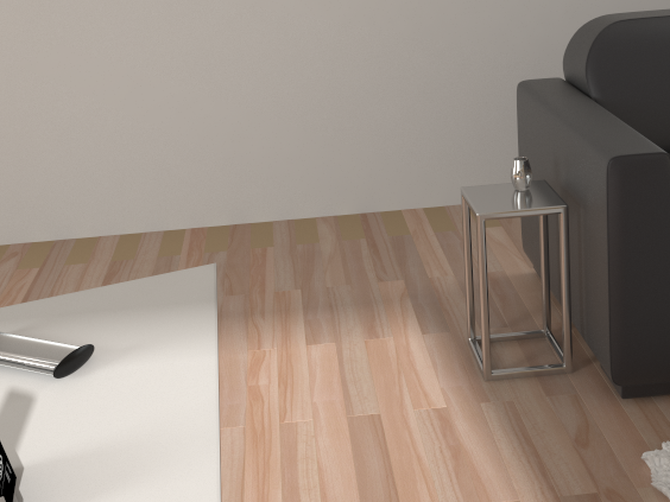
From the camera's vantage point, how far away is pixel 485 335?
284 centimetres

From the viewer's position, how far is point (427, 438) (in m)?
2.65

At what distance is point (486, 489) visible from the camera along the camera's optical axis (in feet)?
8.00

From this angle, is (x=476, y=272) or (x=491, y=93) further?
(x=491, y=93)

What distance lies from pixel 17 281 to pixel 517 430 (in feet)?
6.40

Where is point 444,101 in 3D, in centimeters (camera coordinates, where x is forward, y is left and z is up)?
(406, -43, 58)

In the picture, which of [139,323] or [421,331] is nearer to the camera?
[139,323]

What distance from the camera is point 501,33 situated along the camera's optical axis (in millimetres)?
3979

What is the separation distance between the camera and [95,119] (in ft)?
13.1

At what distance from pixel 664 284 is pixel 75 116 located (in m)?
2.34

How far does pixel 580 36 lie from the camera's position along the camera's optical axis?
322 cm

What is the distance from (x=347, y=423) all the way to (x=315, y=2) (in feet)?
5.84

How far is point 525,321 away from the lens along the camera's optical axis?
3204 millimetres

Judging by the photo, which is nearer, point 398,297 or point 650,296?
point 650,296

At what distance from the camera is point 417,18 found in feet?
12.9

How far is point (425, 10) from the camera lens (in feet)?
12.9

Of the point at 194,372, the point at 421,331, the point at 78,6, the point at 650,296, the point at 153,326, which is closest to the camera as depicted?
the point at 194,372

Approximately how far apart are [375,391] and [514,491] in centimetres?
56

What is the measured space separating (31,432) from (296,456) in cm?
128

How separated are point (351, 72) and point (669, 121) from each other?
135cm

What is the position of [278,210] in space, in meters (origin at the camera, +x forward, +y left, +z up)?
(4.17, 0.22, 0.16)

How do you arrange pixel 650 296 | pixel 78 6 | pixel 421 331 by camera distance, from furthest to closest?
1. pixel 78 6
2. pixel 421 331
3. pixel 650 296

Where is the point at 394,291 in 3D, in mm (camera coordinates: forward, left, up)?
(3471, -195, -126)
